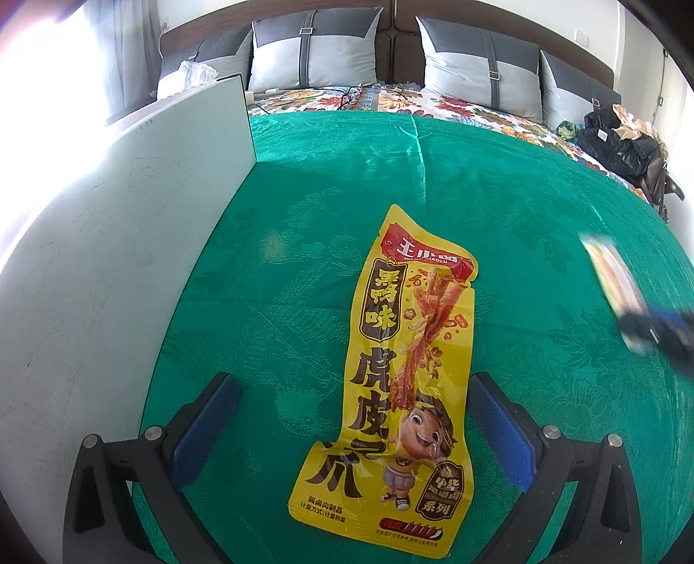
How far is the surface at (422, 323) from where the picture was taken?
Somewhere near 11.2 centimetres.
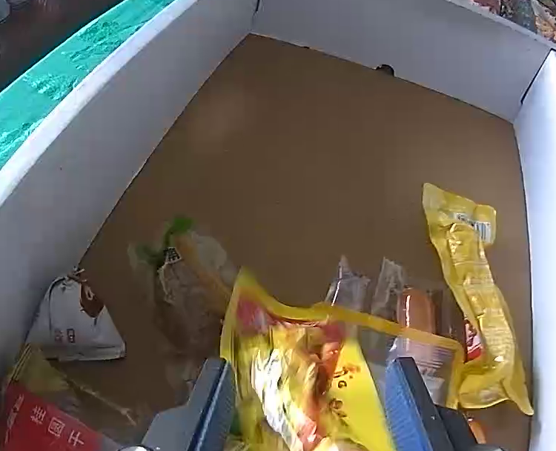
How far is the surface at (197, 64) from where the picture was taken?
Somewhere near 34.9 centimetres.
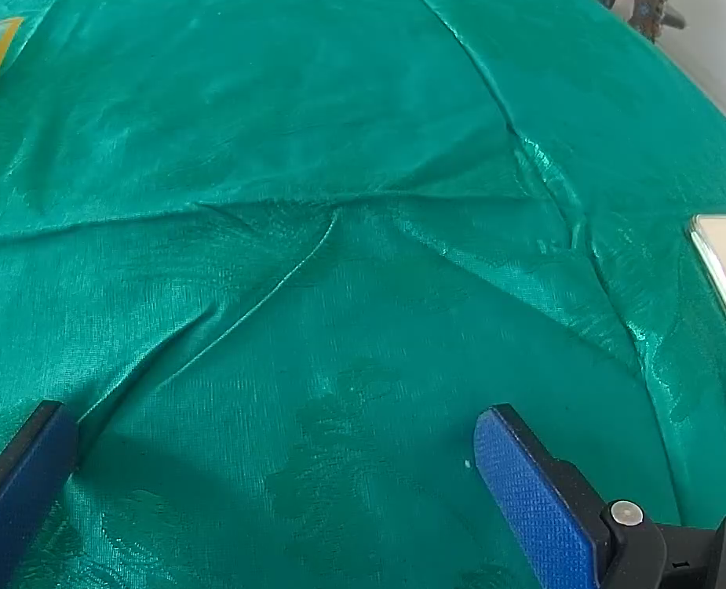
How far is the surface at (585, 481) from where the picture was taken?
Somewhere near 8.4 centimetres.
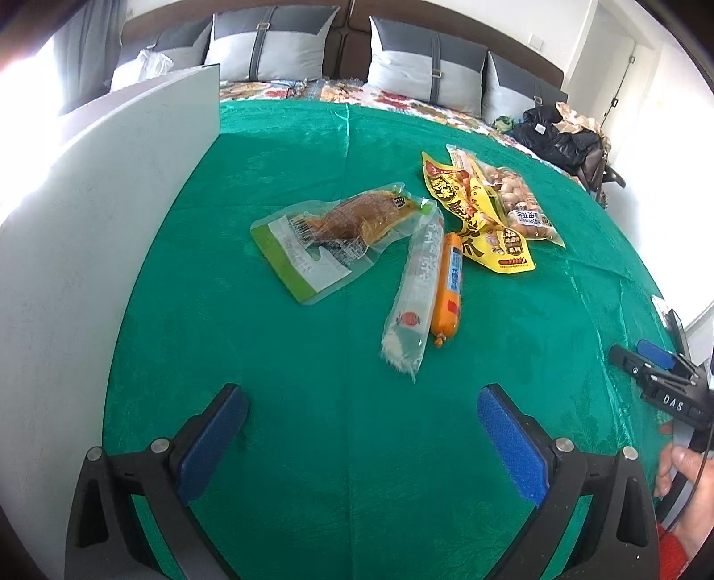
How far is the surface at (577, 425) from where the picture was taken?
Somewhere near 12.9 centimetres.
